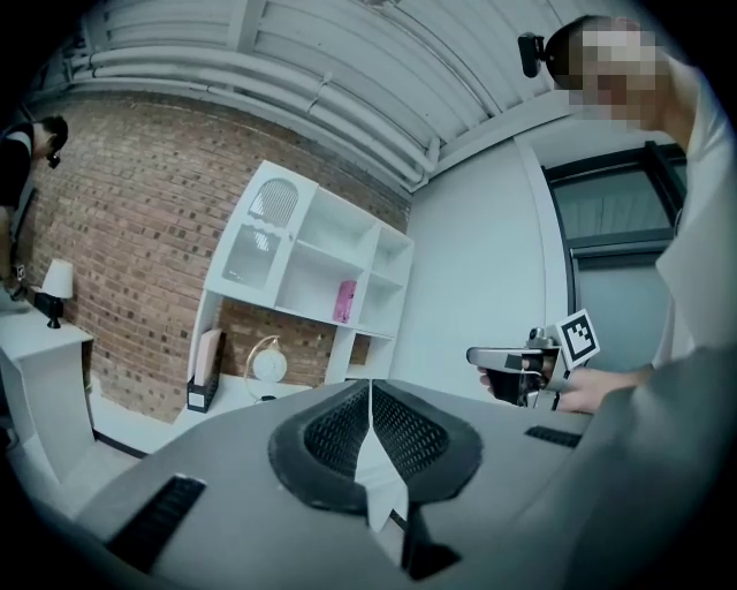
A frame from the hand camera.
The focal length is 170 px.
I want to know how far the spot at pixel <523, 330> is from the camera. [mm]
~665 millimetres.

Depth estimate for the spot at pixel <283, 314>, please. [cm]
~98.9 centimetres.

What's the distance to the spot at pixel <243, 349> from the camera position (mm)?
~848 millimetres.

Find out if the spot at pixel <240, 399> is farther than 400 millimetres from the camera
Yep.

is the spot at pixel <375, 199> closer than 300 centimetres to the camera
Yep.

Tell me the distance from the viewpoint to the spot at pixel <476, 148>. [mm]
~1032 millimetres.

